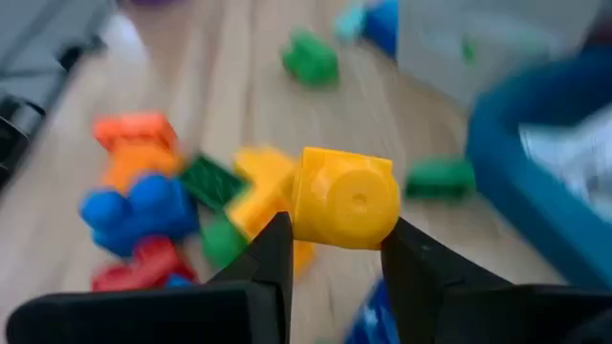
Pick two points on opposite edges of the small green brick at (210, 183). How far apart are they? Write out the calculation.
Actual size ≈ 3.3 cm
Edges: (199, 201), (222, 167)
Size in the image = √((222 − 199)² + (201 − 167)²) = 41 px
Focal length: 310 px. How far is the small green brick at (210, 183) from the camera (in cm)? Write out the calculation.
Depth = focal length × actual size ÷ size in the image = 310 × 3.3 ÷ 41 = 25.0 cm
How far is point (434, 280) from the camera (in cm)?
6.6
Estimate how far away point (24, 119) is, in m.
0.327
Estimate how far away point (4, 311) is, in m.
0.035
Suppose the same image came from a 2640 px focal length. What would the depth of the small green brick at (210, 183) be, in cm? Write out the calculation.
Depth = focal length × actual size ÷ size in the image = 2640 × 3.3 ÷ 41 = 212.5 cm
